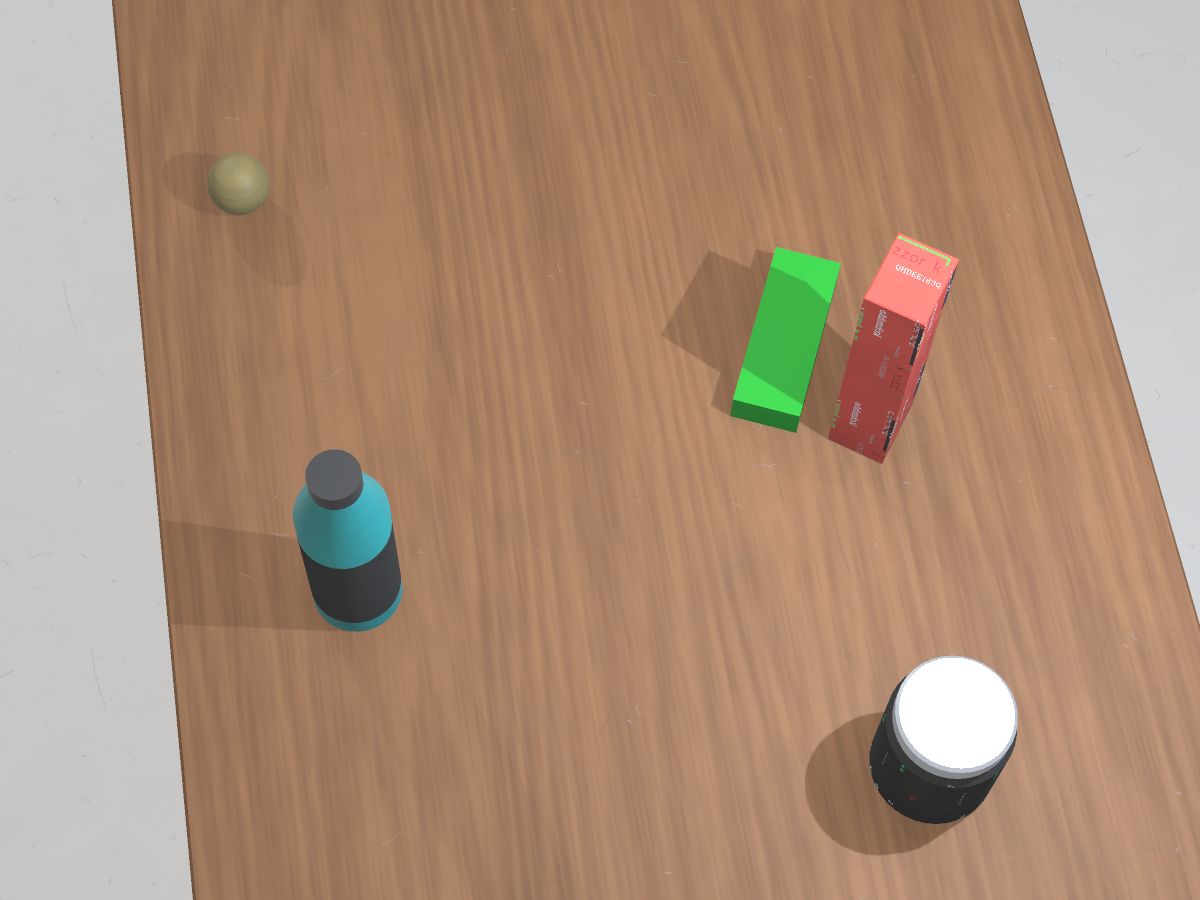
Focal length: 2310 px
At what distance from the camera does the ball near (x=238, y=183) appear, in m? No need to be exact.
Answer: 1.5 metres or so.
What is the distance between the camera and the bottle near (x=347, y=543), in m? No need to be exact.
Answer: 1.3 metres from the camera.
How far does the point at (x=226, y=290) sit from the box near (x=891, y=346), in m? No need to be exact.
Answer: Around 0.4 metres, point to point.
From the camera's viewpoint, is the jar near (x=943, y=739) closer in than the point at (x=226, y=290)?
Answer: yes
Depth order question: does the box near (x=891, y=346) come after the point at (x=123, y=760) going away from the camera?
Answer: no
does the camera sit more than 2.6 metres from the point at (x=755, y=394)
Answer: no
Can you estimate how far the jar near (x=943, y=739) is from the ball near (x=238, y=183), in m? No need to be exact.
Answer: It's about 0.6 metres.
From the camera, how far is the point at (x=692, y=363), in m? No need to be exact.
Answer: It's 1.5 metres away.
